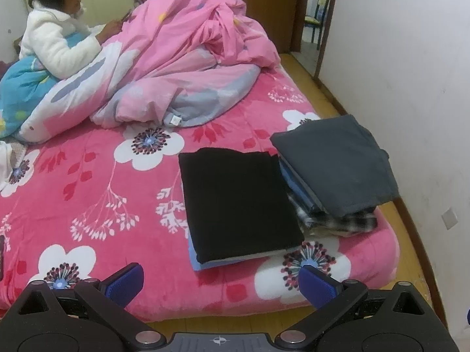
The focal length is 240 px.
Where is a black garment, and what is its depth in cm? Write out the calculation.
Location: (240, 213)
Endpoints: (185, 208), (285, 192)
Apparent size = sqrt((285 - 185)^2 + (208 - 192)^2) = 101 px
Actual size: about 23.9 cm
Depth = focal length * actual size / apparent size = 240 * 23.9 / 101 = 56.8 cm
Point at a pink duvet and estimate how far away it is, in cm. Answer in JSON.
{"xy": [91, 202], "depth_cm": 65.9}
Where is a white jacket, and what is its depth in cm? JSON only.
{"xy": [66, 61], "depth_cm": 64.7}
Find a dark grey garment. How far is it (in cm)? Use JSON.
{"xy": [334, 157], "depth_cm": 51.3}
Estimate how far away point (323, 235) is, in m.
0.57
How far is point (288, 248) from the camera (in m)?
0.50
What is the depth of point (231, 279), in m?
0.53
